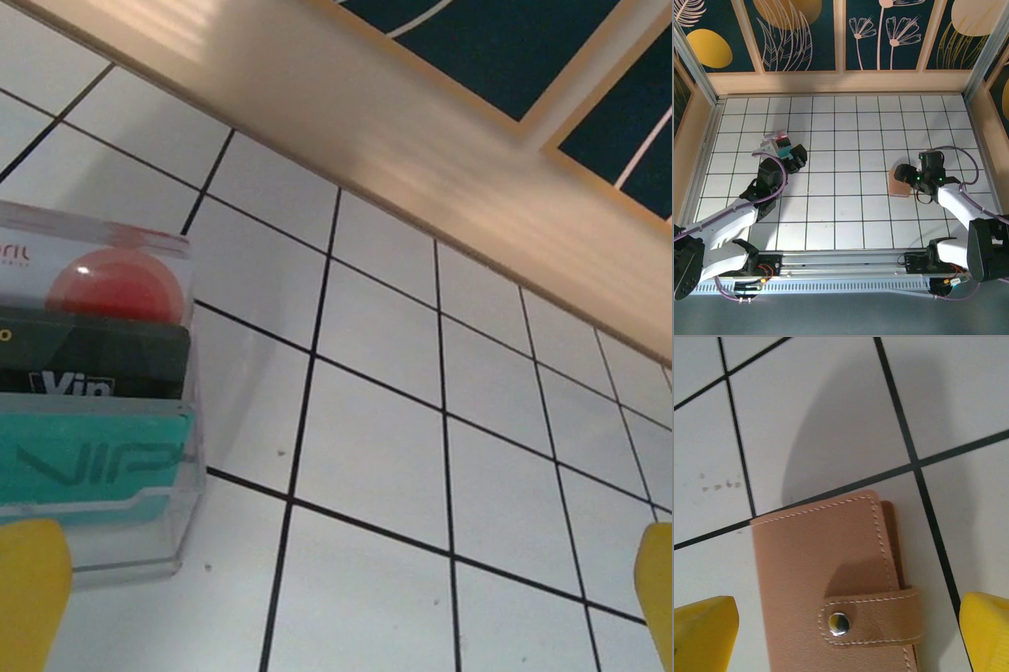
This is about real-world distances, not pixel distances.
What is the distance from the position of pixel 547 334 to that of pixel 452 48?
0.258m

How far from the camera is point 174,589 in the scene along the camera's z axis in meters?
0.232

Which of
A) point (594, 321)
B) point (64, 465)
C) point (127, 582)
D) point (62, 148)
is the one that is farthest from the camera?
point (594, 321)

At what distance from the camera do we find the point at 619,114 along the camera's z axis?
473mm

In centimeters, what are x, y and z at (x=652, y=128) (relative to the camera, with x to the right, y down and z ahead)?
(26.8, -17.6, 48.0)

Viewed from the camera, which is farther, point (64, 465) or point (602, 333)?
point (602, 333)

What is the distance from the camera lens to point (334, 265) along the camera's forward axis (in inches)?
16.66

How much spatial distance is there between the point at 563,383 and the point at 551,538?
0.161 meters

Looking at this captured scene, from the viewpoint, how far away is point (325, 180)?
0.491 m

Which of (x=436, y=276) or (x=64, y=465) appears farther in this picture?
(x=436, y=276)

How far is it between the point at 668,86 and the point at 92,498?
0.505 m

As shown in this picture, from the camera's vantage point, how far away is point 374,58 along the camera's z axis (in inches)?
18.06

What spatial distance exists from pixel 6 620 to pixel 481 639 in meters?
0.268

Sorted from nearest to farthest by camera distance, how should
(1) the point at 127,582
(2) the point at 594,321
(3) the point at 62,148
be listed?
(1) the point at 127,582 → (3) the point at 62,148 → (2) the point at 594,321

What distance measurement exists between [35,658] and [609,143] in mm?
538

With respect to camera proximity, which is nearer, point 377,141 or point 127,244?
point 127,244

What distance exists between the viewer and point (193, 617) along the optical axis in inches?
8.99

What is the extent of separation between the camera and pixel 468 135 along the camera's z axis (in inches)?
19.50

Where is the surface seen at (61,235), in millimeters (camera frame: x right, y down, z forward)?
(-102, -37, 214)

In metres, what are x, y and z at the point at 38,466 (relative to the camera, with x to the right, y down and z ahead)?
(-0.100, 0.044, 0.192)

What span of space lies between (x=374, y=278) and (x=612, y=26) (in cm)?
26.1

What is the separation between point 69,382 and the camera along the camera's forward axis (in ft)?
0.679

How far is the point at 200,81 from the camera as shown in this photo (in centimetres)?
48.0
